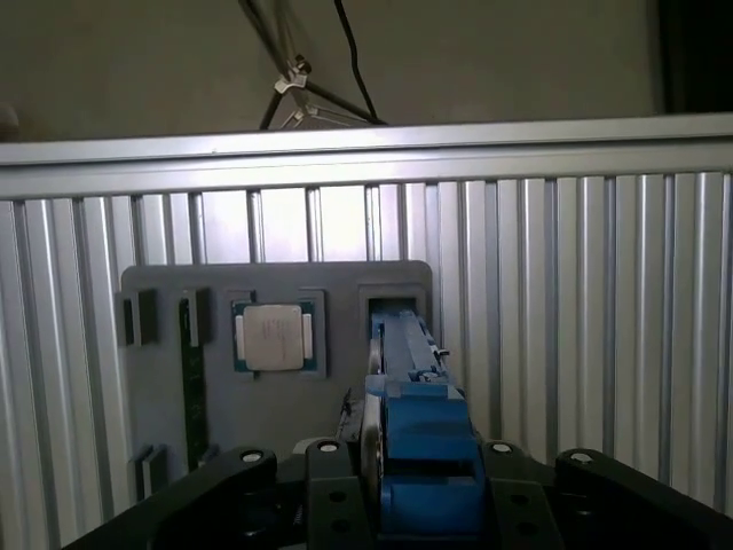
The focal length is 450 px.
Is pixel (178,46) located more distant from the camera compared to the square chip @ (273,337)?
Yes.
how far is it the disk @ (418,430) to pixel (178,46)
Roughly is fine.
121 centimeters.
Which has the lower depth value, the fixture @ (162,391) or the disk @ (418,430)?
The disk.
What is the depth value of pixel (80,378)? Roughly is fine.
31 centimeters.
